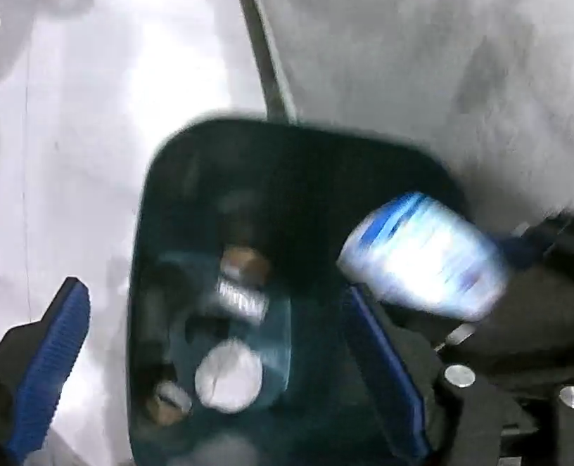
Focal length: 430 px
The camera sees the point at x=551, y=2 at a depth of 209 mm.
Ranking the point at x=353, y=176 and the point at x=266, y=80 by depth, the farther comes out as the point at x=266, y=80.
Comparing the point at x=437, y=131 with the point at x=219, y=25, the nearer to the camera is the point at x=437, y=131.
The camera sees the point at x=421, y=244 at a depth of 199 mm.
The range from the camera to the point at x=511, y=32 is 229 mm.
